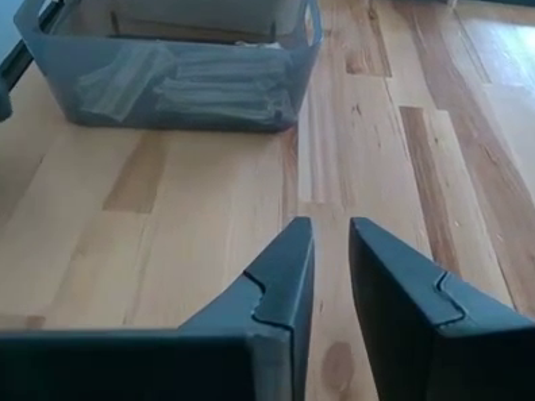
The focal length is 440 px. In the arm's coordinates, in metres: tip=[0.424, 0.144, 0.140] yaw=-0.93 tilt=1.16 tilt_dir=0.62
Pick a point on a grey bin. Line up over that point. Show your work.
Grey bin: pixel (168, 54)
Going straight down, the gripper lands: below the image
Offset right in the image ≈ -0.089 m
Offset up in the image ≈ 0.185 m
Image right, in the arm's axes = (cos(yaw), sin(yaw)) = (cos(-0.93), sin(-0.93)) = (0.598, -0.802)
Image up, in the arm's axes = (-sin(yaw), cos(yaw)) = (0.802, 0.598)
Move = offset right × image right + offset up × image up = -0.089 × (0.598, -0.802) + 0.185 × (0.802, 0.598) = (0.095, 0.182) m
New position = tip + move = (0.424, 0.144) + (0.095, 0.182) = (0.519, 0.326) m
Length of the move = √(0.095² + 0.182²) = 0.205 m
Lined up to begin with (within 0.02 m)? 0.205 ≥ 0.02, so no
